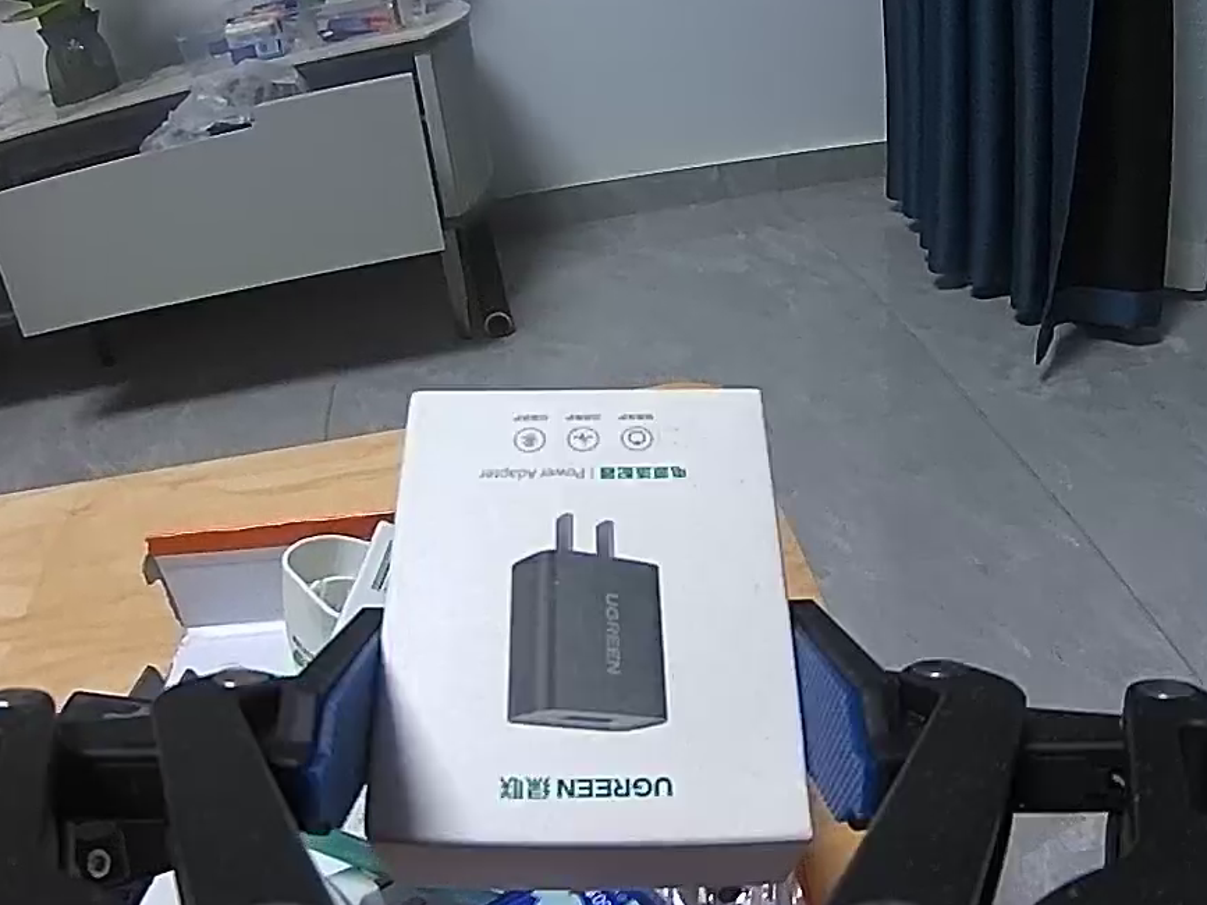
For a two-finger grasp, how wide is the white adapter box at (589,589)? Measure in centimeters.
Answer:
Approx. 5.1 centimeters.
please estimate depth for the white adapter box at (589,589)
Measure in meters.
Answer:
Approx. 0.130 meters.
